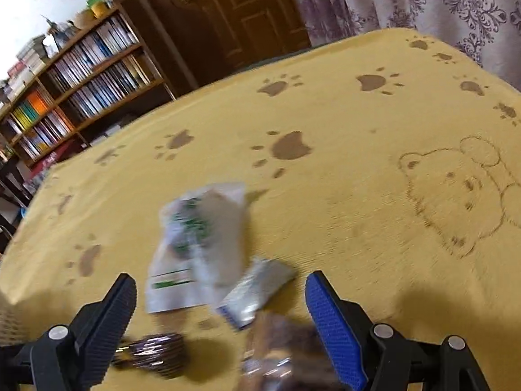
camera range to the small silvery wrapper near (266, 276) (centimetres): 16.4
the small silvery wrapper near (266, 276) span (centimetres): 5.0
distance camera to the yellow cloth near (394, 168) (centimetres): 18.4
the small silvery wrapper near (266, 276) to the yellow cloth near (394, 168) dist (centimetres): 13.0
